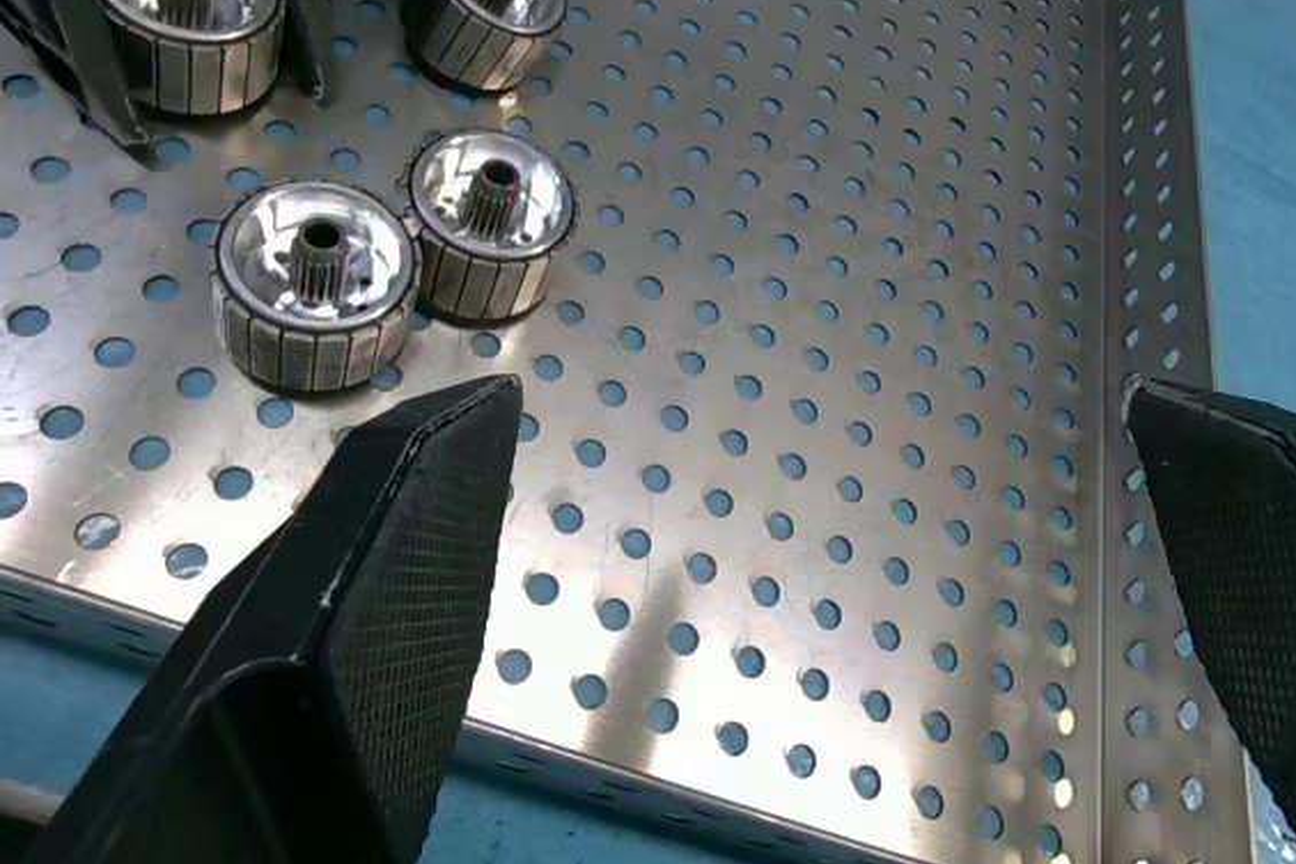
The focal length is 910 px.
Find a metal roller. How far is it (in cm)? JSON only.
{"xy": [313, 255], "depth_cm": 15.9}
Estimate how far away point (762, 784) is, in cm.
17.0
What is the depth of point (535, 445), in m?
0.186
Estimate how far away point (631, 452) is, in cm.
19.2
